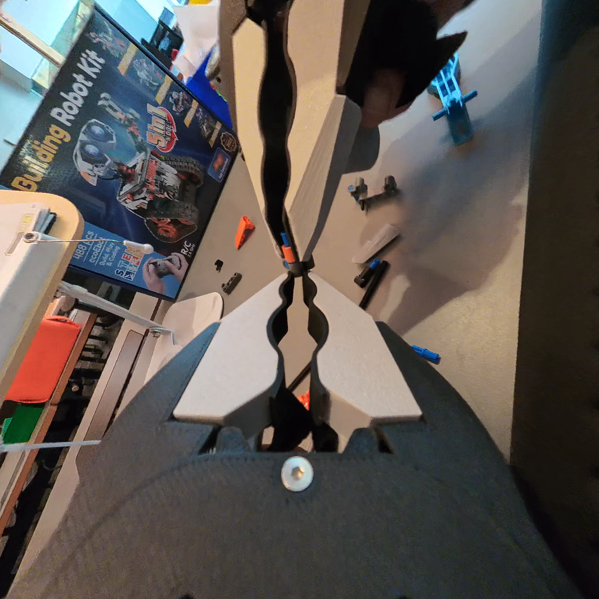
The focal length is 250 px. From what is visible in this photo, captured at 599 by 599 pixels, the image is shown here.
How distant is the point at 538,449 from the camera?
0.324 feet

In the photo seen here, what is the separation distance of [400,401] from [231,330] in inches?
2.31

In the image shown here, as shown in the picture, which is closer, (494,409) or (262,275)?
(494,409)

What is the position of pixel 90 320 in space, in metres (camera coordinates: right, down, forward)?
(-1.156, 0.115, 1.388)

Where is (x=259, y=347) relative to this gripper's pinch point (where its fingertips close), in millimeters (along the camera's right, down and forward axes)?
(-13, 31, -68)

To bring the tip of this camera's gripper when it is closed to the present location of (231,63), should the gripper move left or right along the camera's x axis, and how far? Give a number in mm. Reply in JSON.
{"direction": "left", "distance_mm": 32}

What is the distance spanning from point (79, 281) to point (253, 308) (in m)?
1.496

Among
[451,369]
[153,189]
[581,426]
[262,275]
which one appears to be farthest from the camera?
[153,189]

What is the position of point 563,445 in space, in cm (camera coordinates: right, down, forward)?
(9.8, 5.4, 9.4)

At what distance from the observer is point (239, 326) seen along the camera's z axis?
0.093 meters

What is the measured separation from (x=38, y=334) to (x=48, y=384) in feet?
0.881

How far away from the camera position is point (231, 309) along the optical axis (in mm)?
304

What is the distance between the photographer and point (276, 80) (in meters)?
0.110

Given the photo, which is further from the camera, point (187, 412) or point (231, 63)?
point (231, 63)

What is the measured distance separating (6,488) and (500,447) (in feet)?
6.848

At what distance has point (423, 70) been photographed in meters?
0.098

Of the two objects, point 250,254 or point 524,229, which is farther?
point 250,254

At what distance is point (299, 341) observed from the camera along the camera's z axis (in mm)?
218

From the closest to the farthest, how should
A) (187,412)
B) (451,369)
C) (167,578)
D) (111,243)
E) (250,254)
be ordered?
(167,578) → (187,412) → (451,369) → (250,254) → (111,243)

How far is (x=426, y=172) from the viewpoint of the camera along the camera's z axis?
0.193 metres

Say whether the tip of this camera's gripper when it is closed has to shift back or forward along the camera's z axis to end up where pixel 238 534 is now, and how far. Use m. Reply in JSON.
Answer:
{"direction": "back", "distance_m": 0.110}

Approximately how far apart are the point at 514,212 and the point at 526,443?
122mm

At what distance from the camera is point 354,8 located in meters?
0.076

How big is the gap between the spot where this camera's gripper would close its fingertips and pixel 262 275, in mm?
142

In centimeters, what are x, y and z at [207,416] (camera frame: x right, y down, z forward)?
(-2.3, 2.9, 6.3)

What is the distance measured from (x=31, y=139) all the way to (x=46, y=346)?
1469mm

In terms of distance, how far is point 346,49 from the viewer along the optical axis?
0.080 m
